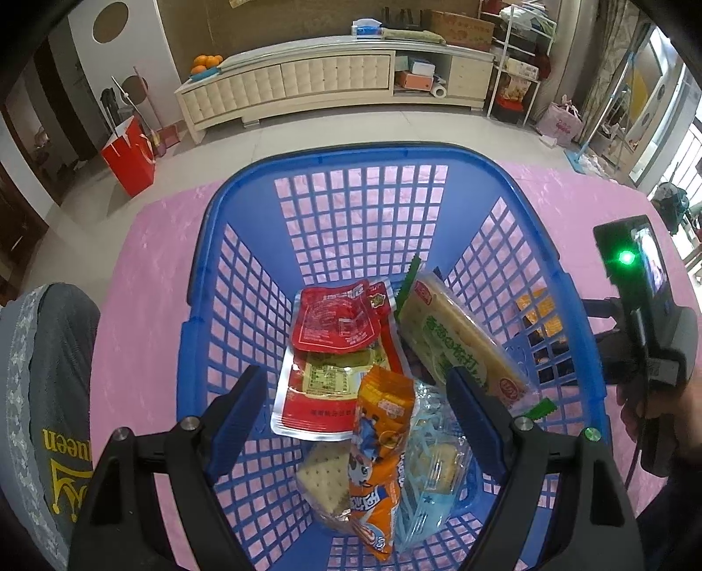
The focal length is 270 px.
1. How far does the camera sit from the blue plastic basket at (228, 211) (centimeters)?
12.8 cm
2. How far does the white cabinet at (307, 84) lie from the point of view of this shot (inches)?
39.4 in
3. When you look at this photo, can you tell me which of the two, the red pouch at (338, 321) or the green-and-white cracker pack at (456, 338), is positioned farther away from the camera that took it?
the red pouch
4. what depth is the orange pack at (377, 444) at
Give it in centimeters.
9.6 cm
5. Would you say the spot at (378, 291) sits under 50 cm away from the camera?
yes
